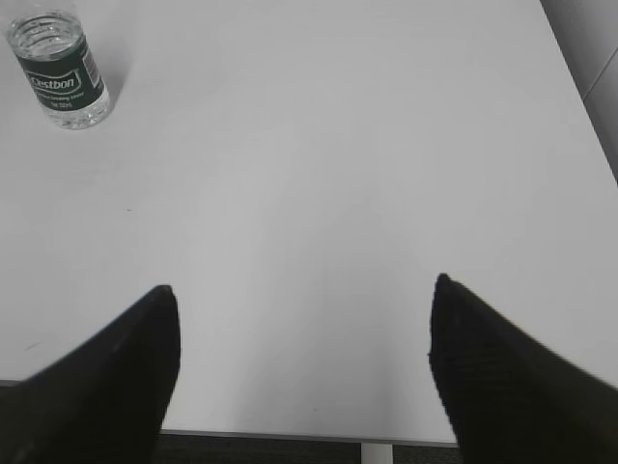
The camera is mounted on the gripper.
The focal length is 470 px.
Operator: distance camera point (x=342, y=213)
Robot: 40.7 cm
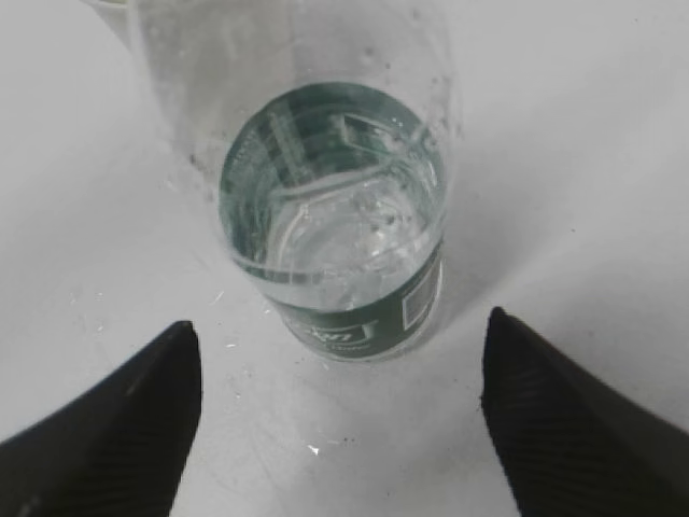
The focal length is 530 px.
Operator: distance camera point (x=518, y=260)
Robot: 20.9 cm
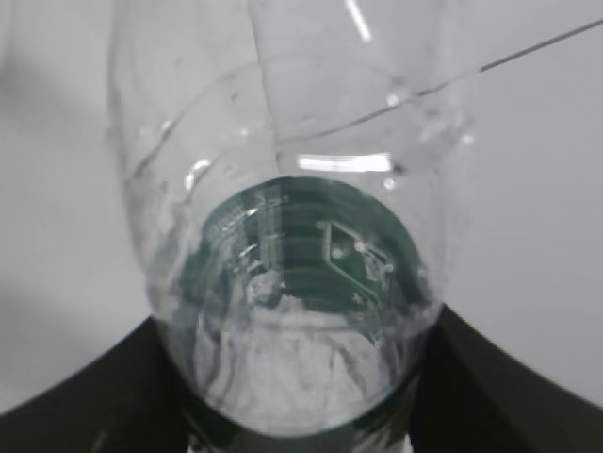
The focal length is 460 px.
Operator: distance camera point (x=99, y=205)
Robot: 24.2 cm
